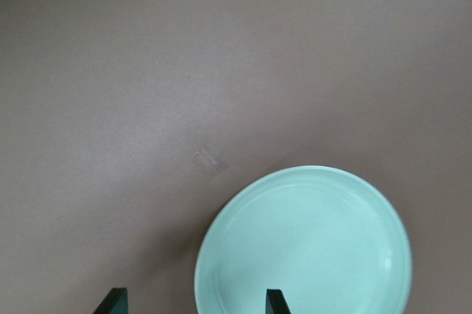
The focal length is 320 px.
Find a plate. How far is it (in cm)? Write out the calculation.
Location: (306, 259)
Endpoints: (194, 292), (406, 236)
Span in the image = sqrt((406 - 194)^2 + (292 - 236)^2) = 219 px
Real span: about 19.7 cm
Depth = focal length * real span / span in the image = 320 * 19.7 / 219 = 28.8 cm
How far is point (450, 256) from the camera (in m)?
0.324
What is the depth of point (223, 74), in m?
0.282
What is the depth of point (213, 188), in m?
0.288
